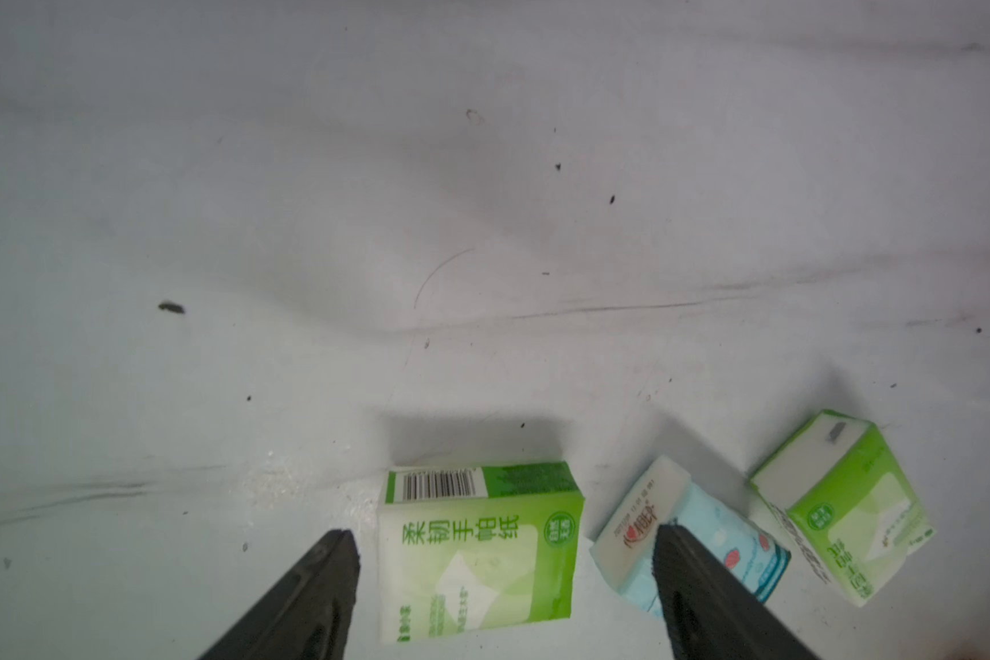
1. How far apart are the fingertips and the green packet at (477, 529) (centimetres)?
roughly 4.2 cm
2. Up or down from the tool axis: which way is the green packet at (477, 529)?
down
